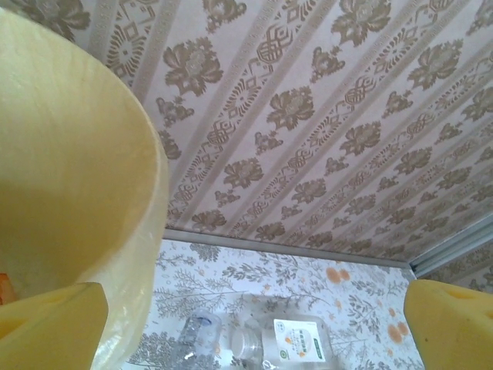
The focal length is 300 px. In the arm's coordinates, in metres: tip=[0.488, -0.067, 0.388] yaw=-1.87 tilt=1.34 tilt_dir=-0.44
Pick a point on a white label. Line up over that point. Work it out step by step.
White label: at (296, 339)
Where the gripper would land: below the picture
Gap right in the picture: about 0.257 m
Gap up in the picture: about 0.143 m
Picture right, in the arm's axes = (cos(yaw), sin(yaw)) = (cos(-1.87), sin(-1.87)) = (-0.295, -0.956)
Picture up, in the arm's axes = (-sin(yaw), cos(yaw)) = (0.956, -0.295)
Move = gap right * picture right + gap up * picture up = 0.257 * (-0.295, -0.956) + 0.143 * (0.956, -0.295) = (0.061, -0.288) m
New position = tip + move = (0.488, -0.067) + (0.061, -0.288) = (0.549, -0.355) m
Length of the move = sqrt(0.061^2 + (-0.288)^2) = 0.294 m
Lined up already (within 0.02 m)? 0.294 >= 0.02, so no
